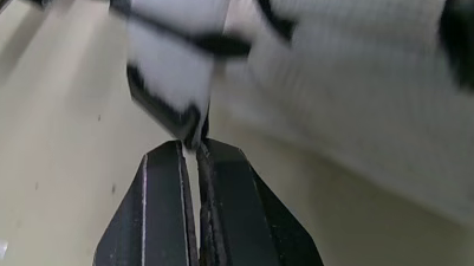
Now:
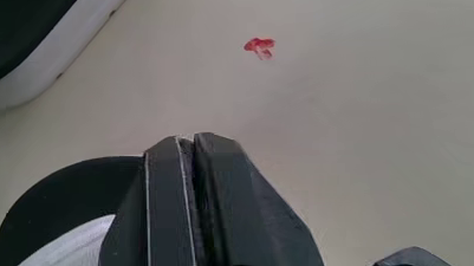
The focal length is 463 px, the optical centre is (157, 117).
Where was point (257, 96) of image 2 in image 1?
out of view
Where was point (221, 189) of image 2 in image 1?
on the gripper
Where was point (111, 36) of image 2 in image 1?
out of view
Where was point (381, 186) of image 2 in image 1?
out of view
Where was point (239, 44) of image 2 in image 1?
out of view
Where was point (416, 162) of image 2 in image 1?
out of view
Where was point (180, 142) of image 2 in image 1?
on the gripper
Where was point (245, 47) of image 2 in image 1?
out of view
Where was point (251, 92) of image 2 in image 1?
out of view
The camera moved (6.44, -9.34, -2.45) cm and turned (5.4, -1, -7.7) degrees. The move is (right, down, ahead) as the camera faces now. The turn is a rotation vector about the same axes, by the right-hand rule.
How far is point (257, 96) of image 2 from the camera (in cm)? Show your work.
In image 1: out of view, so can't triangulate
Depth by eye ≈ 18.5 cm
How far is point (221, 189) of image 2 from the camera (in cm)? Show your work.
In image 1: it moves with the camera, so can't triangulate
Depth by eye ≈ 7.2 cm
